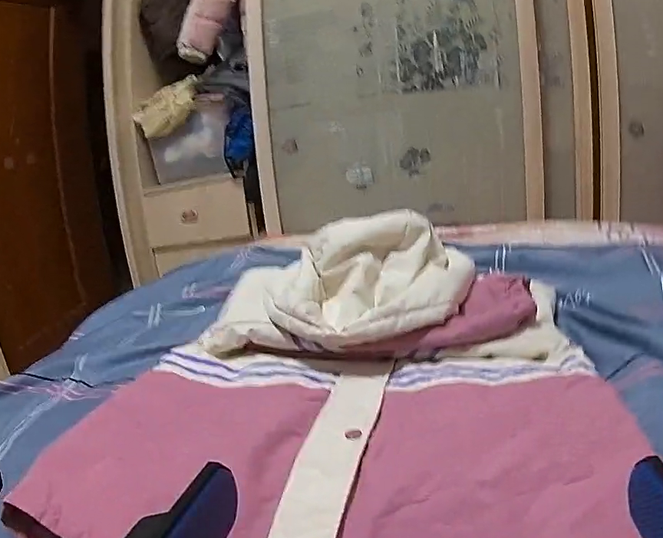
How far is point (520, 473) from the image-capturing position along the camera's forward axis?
302 mm

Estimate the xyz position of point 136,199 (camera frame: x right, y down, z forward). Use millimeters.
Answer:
(-728, -268, 1641)

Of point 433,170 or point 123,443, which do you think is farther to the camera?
point 433,170

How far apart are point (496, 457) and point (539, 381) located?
5.07 inches

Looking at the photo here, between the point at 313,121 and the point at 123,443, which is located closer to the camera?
the point at 123,443

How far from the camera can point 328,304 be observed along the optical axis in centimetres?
55.9

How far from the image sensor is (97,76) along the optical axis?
8.299 ft

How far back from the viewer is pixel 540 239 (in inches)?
40.40

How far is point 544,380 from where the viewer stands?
0.422 metres

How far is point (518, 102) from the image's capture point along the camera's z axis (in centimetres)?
117.8

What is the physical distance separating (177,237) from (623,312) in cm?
147.0

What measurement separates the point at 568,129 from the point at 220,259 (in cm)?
99.2

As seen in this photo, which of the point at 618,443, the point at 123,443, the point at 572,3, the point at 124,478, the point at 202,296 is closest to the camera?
the point at 618,443

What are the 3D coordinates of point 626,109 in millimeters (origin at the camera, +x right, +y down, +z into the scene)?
(790, -479, 1084)

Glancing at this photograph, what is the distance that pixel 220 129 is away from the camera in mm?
1519

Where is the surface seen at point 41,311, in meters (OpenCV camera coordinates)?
(-1.468, 0.152, 2.030)

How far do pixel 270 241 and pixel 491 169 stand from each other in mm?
674

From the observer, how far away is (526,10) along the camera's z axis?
1.090 meters

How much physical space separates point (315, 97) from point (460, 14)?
1.564 ft

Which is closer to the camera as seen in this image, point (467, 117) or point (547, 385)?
point (547, 385)

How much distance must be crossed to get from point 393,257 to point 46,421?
513mm

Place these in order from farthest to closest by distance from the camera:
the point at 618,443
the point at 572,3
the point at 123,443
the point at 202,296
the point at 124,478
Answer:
the point at 572,3 → the point at 202,296 → the point at 123,443 → the point at 124,478 → the point at 618,443

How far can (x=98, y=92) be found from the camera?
2.568 m
